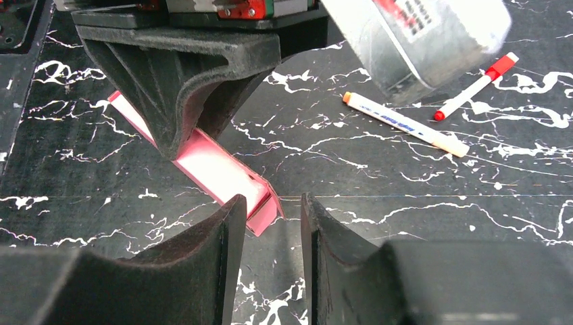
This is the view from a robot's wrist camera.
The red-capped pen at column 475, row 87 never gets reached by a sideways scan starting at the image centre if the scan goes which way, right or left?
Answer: left
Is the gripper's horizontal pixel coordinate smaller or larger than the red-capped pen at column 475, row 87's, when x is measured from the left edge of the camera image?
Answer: smaller
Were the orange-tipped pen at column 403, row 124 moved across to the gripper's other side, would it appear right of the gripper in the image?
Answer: no
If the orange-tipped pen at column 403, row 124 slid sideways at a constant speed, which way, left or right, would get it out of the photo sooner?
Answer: right
